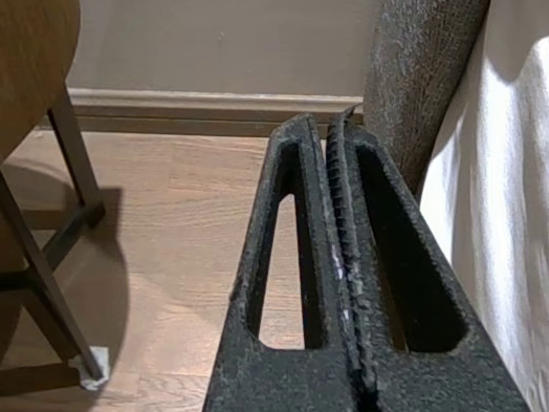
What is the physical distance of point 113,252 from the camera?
91.3 cm

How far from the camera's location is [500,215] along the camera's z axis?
0.390 metres

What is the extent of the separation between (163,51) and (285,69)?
16.7 cm

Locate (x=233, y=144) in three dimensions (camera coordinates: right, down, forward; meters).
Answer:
(-0.063, -0.099, 1.043)

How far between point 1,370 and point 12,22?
54.6 cm

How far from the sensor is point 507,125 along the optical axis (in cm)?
38.5

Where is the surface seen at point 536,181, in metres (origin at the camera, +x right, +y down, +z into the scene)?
(0.134, -0.013, 0.348)

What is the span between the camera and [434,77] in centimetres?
47.0

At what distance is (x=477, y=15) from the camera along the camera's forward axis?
1.348 ft

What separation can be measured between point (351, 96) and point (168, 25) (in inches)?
10.70

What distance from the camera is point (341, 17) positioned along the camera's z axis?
78.5cm

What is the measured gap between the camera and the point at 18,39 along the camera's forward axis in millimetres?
392

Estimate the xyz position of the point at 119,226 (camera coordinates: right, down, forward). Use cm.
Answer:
(-21.5, 2.7, 93.9)

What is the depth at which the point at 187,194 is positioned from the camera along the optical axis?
3.205ft

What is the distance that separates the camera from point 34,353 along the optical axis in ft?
2.676
